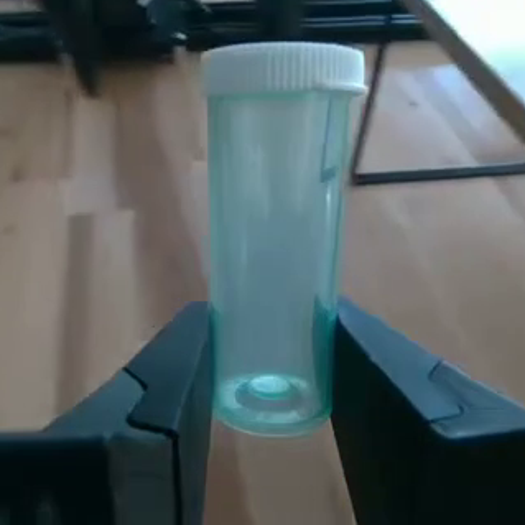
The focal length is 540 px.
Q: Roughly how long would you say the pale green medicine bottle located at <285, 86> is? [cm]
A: approximately 6.6 cm
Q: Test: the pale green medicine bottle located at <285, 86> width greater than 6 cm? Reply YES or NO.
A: NO
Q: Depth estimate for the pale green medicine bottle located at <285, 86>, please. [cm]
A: approximately 8.3 cm
